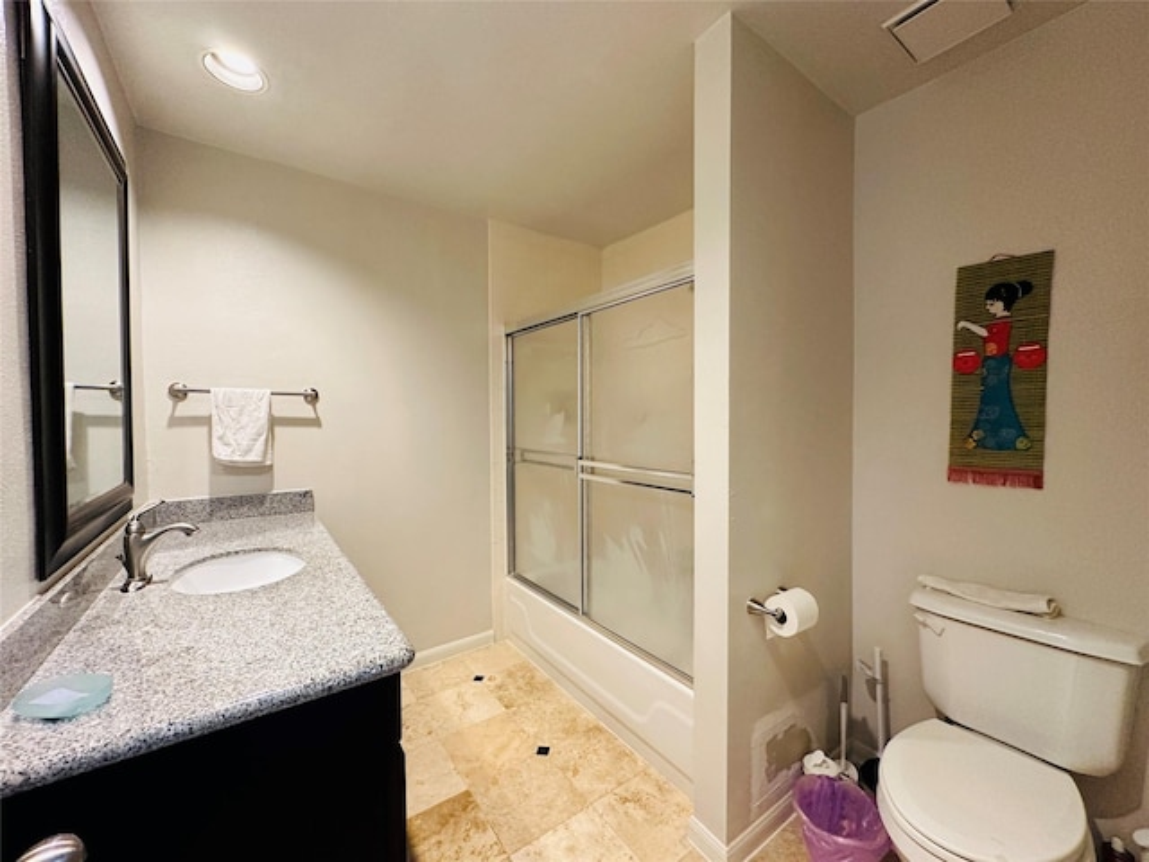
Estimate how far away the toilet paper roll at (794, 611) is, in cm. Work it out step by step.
Edges: (764, 617), (819, 617)
Real size ≈ 15.3 cm
Size in the image = 819 - 764 = 55 px
Focal length ≈ 460 px
Depth = focal length · real size / size in the image = 460 · 15.3 / 55 = 128.0 cm
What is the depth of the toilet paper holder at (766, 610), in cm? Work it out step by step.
Edges: (746, 603), (787, 619)
Real size ≈ 12.5 cm
Size in the image = √((787 - 746)² + (619 - 603)²) = 44 px
Depth = focal length · real size / size in the image = 460 · 12.5 / 44 = 130.7 cm
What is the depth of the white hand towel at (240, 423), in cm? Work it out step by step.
Edges: (240, 388), (240, 466)
Real size ≈ 30.9 cm
Size in the image = 466 - 388 = 78 px
Depth = focal length · real size / size in the image = 460 · 30.9 / 78 = 182.2 cm
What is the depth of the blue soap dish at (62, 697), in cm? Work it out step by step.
Edges: (12, 705), (112, 690)
Real size ≈ 14.4 cm
Size in the image = √((112 - 12)² + (705 - 690)²) = 101 px
Depth = focal length · real size / size in the image = 460 · 14.4 / 101 = 65.6 cm
